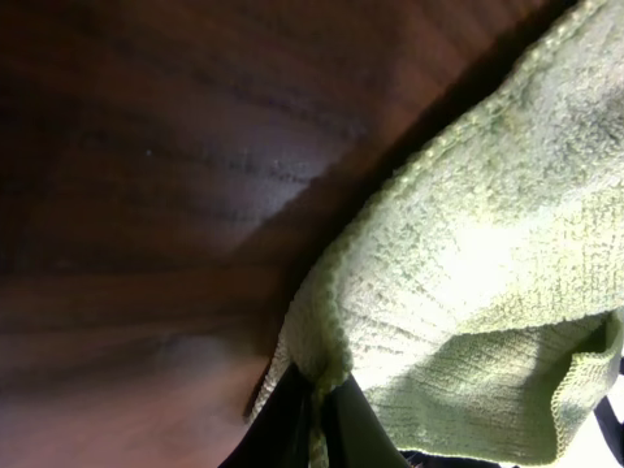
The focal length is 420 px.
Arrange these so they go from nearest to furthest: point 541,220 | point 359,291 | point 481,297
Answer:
point 359,291
point 541,220
point 481,297

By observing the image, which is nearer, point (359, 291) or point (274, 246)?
point (274, 246)

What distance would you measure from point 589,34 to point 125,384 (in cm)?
10.4

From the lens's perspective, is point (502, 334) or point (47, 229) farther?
point (502, 334)

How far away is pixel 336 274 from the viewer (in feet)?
0.268

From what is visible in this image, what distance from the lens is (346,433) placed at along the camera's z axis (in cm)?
6.2

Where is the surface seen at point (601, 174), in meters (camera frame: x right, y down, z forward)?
(0.079, -0.016, 0.114)

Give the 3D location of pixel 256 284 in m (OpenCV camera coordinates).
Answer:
(-0.010, 0.009, 0.073)

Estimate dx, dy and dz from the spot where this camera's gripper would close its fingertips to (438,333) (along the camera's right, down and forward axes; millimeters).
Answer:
(52, 7, 76)

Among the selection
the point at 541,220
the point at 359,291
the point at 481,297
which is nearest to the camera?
the point at 359,291

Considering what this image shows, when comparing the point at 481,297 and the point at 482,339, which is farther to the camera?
the point at 482,339

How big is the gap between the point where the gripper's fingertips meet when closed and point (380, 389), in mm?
93

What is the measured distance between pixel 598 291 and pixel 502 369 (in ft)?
0.196

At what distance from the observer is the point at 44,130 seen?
0.035 metres

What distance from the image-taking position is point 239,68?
4.3 centimetres

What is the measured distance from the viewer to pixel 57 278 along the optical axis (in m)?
0.047

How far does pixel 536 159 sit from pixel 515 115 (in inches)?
0.81

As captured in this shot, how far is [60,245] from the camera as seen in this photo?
4.4 centimetres

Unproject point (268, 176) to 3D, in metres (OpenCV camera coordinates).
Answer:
(-0.006, -0.008, 0.056)

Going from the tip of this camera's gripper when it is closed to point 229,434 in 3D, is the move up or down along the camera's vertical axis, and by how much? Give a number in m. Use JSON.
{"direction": "down", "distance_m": 0.024}

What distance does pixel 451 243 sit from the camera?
111mm

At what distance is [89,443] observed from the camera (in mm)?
76

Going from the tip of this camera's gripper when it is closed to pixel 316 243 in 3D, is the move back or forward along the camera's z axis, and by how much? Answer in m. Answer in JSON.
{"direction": "back", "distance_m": 0.018}

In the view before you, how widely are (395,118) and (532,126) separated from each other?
0.040m

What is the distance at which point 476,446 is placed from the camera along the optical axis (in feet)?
0.653

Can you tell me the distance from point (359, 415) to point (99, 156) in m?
0.054

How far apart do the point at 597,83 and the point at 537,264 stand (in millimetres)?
76
